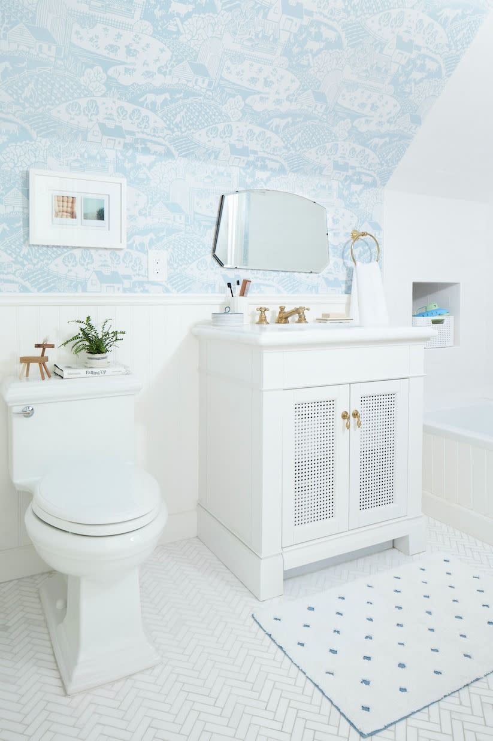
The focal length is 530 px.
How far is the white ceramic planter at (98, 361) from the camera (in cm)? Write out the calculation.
Endpoints: (85, 360), (108, 360)
Real size: about 8.3 cm
Size in pixels = 108 - 85 = 23 px
Depth = focal length * real size / size in pixels = 530 * 8.3 / 23 = 191.3 cm
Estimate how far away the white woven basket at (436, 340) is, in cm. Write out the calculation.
Endpoints: (412, 325), (454, 325)
Real size: about 24.8 cm
Size in pixels = 454 - 412 = 42 px
Depth = focal length * real size / size in pixels = 530 * 24.8 / 42 = 313.0 cm
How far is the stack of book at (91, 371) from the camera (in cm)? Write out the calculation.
Endpoints: (52, 372), (130, 371)
Real size: about 28.0 cm
Size in pixels = sqrt((130 - 52)^2 + (372 - 371)^2) = 78 px
Depth = focal length * real size / size in pixels = 530 * 28.0 / 78 = 190.3 cm
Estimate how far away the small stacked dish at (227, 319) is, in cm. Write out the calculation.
Endpoints: (211, 318), (243, 318)
Real size: about 13.4 cm
Size in pixels = 243 - 211 = 32 px
Depth = focal length * real size / size in pixels = 530 * 13.4 / 32 = 221.9 cm
